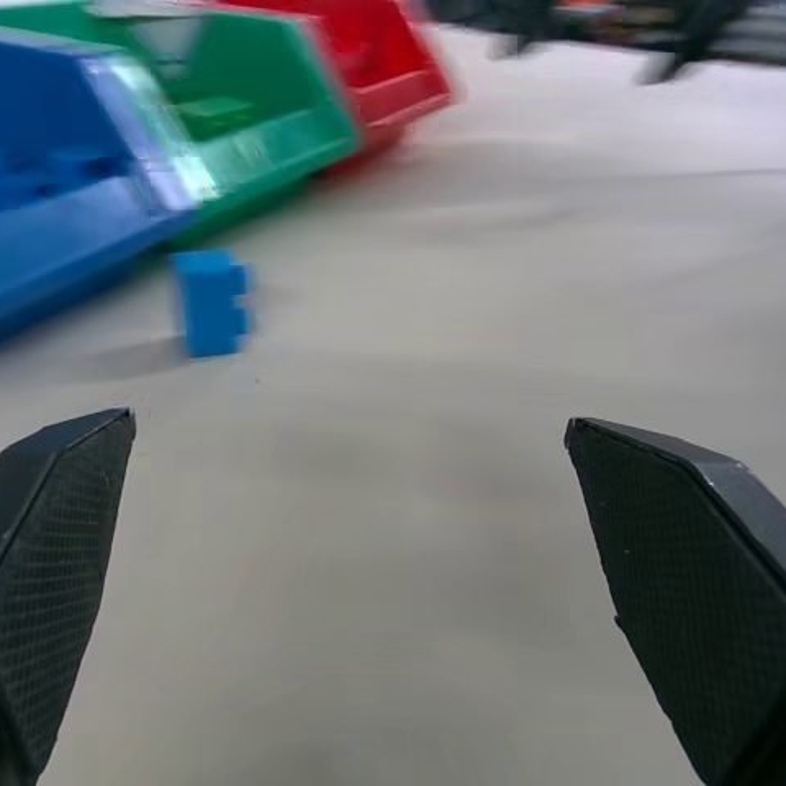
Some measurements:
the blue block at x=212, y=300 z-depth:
0.210 meters.
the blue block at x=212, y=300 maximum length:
0.035 meters.
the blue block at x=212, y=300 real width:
0.022 meters.
